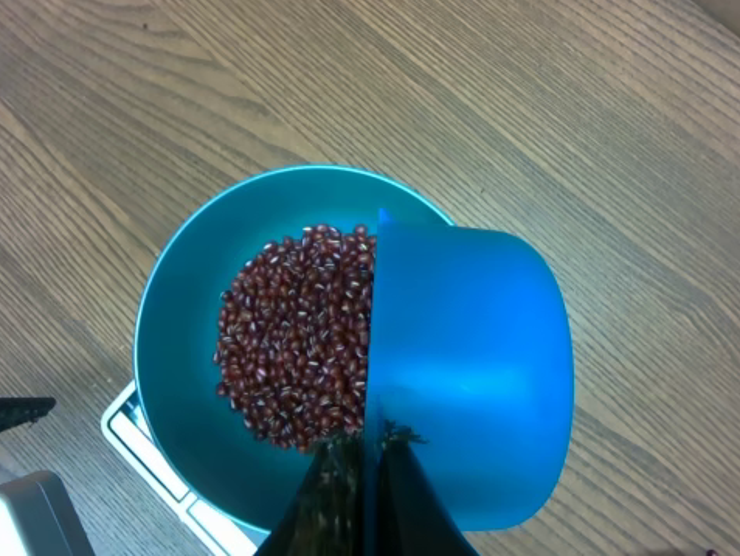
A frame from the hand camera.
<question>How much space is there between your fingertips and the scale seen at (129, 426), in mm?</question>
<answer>271 millimetres</answer>
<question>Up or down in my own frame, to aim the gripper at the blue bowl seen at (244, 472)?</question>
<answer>down</answer>
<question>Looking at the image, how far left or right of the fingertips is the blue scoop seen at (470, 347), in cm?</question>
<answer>right by 1.8 centimetres</answer>
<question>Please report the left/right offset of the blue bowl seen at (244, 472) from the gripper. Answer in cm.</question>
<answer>left by 6.8 centimetres</answer>
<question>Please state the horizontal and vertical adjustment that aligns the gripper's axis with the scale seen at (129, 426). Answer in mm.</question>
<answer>left by 156 millimetres, down by 143 millimetres</answer>
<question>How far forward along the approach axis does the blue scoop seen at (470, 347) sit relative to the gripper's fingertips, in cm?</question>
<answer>1.0 centimetres</answer>
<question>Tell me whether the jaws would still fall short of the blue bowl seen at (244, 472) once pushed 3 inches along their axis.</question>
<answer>yes</answer>
